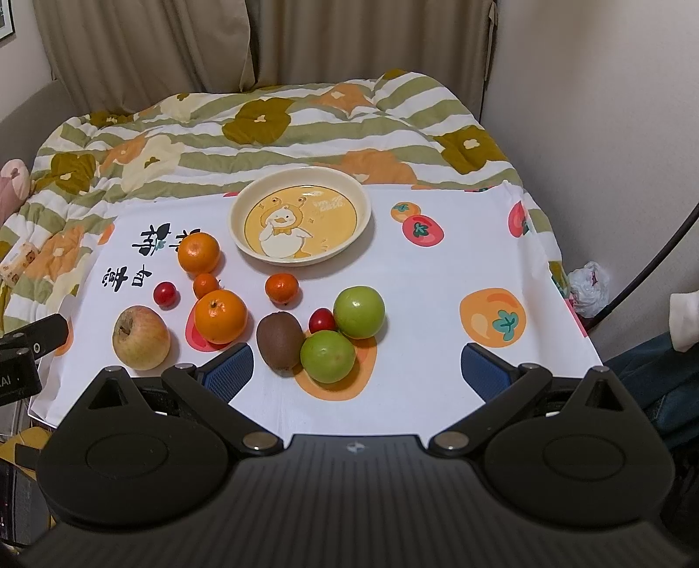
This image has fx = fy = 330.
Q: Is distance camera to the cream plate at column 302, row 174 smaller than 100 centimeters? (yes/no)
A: yes
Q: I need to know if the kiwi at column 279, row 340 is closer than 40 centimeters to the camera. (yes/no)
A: yes
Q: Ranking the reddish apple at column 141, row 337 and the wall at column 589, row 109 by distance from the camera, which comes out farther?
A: the wall
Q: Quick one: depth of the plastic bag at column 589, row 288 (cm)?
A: 70.8 centimeters
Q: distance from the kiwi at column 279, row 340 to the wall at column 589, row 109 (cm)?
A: 98.3 centimeters
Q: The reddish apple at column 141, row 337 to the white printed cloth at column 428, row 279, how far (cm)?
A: 34.6 centimeters
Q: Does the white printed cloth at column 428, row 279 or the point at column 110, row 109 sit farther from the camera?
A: the point at column 110, row 109
